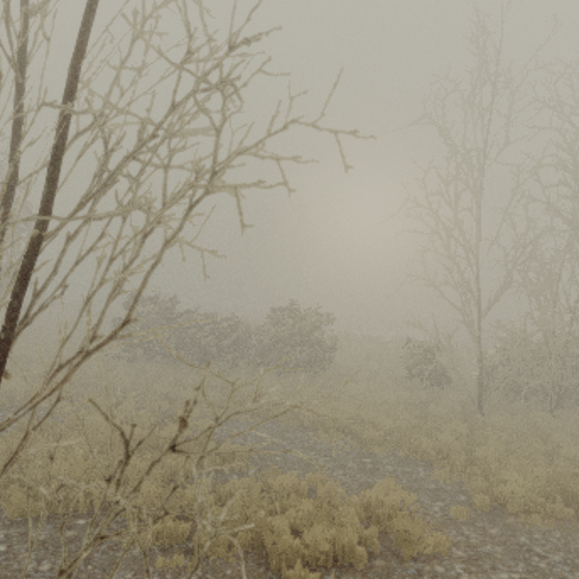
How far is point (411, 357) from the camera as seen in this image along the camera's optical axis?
81.6 ft

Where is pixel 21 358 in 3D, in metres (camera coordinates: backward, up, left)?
(-24.88, -2.64, 11.27)

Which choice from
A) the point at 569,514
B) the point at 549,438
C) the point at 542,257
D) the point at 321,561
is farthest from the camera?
the point at 542,257

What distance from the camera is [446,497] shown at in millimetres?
12372

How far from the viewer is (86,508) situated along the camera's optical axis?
1075cm

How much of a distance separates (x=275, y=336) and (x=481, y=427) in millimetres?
12074

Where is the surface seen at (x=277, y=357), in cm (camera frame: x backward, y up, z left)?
(-2597, -287, 42)

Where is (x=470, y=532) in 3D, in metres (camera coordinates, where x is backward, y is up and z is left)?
(-10.61, -4.36, -3.39)

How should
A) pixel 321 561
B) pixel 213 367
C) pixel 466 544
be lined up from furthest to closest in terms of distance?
pixel 213 367 > pixel 466 544 > pixel 321 561

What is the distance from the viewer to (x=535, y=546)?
1015cm

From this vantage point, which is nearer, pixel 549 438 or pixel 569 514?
pixel 569 514

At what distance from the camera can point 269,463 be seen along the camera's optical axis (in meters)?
14.1

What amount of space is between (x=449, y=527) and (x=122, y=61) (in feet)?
32.2

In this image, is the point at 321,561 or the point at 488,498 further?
the point at 488,498

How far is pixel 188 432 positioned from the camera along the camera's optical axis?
14801 mm

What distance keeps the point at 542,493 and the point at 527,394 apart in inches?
376

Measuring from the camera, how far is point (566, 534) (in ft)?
35.1

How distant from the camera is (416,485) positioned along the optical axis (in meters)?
13.0

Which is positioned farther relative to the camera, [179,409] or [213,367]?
[213,367]

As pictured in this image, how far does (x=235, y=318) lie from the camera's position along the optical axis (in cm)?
3025

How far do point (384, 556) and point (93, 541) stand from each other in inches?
252

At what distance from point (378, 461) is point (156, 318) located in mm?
15523

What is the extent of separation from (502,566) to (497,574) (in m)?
0.33
